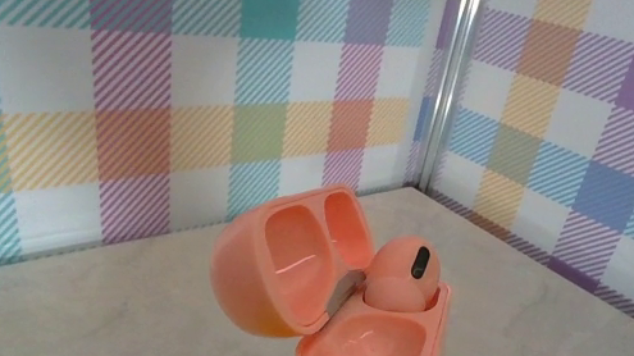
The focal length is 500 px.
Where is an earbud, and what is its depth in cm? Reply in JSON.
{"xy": [404, 272], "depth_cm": 10.0}
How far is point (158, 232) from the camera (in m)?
0.683
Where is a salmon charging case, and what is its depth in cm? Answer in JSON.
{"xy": [295, 268], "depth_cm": 8.8}
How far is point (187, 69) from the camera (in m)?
0.616
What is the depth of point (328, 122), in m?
0.805
